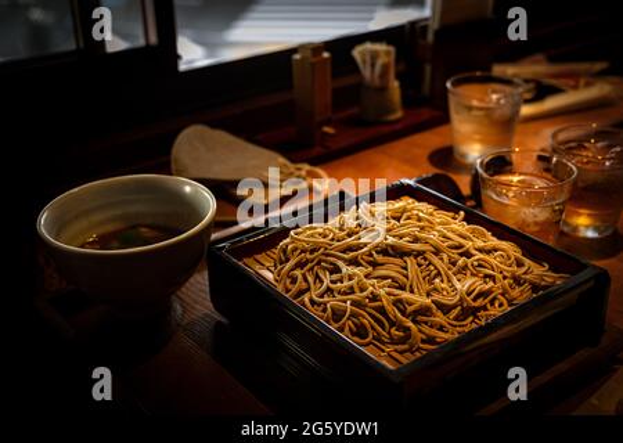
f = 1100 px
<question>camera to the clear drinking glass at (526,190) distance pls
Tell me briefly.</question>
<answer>87.6 centimetres from the camera.</answer>
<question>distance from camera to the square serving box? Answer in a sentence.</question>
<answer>The depth is 69.5 centimetres.</answer>
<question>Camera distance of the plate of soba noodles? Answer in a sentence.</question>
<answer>It's about 77.3 centimetres away.</answer>
